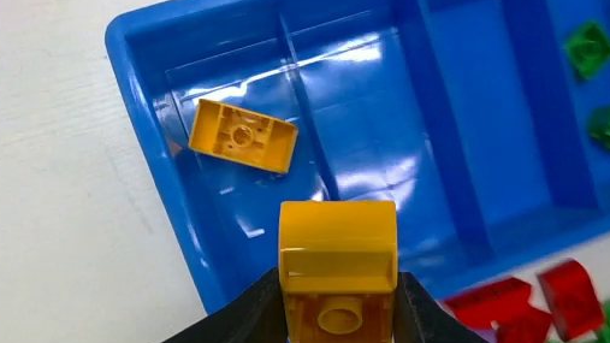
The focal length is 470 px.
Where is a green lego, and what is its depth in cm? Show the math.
Location: (590, 48)
Edge pixels: (572, 34), (603, 65)
Size in pixels = √((603 - 572)² + (65 - 34)²) = 44 px
Physical size ≈ 3.2 cm
Depth = focal length · physical size / size in pixels = 470 · 3.2 / 44 = 34.2 cm
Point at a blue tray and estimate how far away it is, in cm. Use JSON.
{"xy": [410, 54], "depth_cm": 32.4}
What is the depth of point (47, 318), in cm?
32.0
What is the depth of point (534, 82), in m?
0.335
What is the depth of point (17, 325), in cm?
31.7
